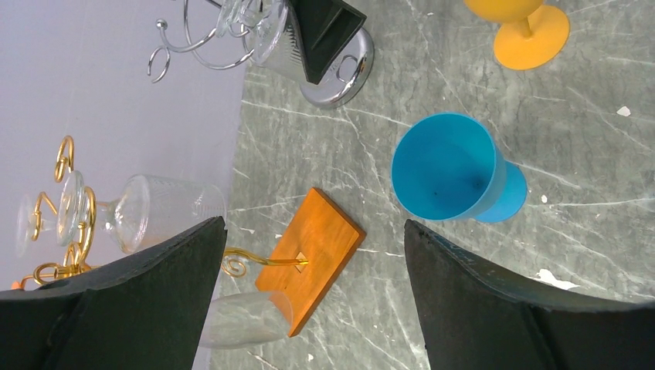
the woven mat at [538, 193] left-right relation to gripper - no woven mat in view
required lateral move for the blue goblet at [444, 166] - right
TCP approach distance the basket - not found
